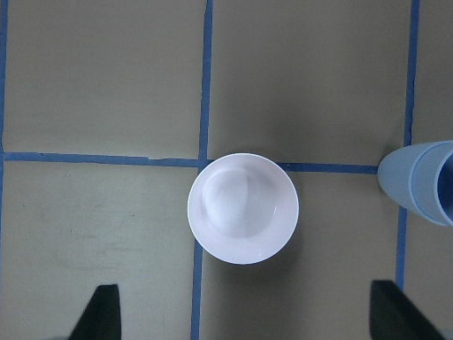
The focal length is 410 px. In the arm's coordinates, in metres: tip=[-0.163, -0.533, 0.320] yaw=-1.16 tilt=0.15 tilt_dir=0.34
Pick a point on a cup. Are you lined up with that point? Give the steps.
Cup: at (433, 195)
Going straight down, the gripper lands at: (221, 201)
Error right in the picture ≈ 0.174 m
Error up in the picture ≈ 0.016 m
Picture right, in the arm's axes = (cos(yaw), sin(yaw)) = (cos(-1.16), sin(-1.16)) = (0.399, -0.917)
Picture up, in the arm's axes = (-sin(yaw), cos(yaw)) = (0.917, 0.399)
Move = error right × picture right + error up × picture up = 0.174 × (0.399, -0.917) + 0.016 × (0.917, 0.399) = (0.084, -0.153) m
Target = tip + move = (-0.163, -0.533) + (0.084, -0.153) = (-0.079, -0.686) m
Length of the move = √(0.084² + (-0.153)²) = 0.175 m
Lined up (within 0.02 m)? 0.175 ≥ 0.02, so no
